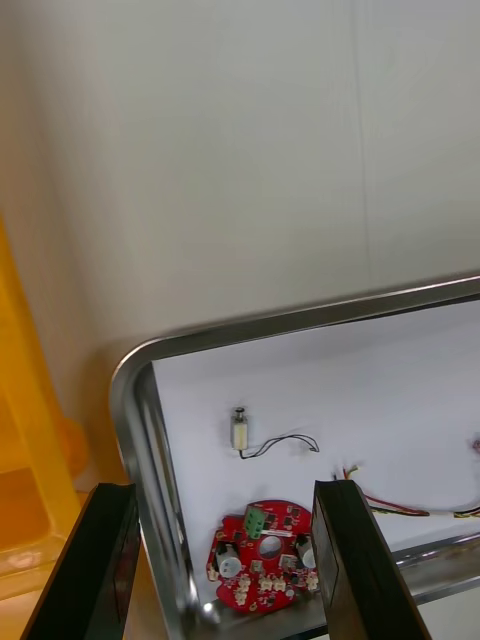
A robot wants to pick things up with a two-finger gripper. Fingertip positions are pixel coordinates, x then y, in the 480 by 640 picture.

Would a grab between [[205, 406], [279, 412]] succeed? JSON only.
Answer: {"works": false, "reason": "slips"}

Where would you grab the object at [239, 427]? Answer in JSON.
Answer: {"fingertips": [[211, 437], [263, 419]]}

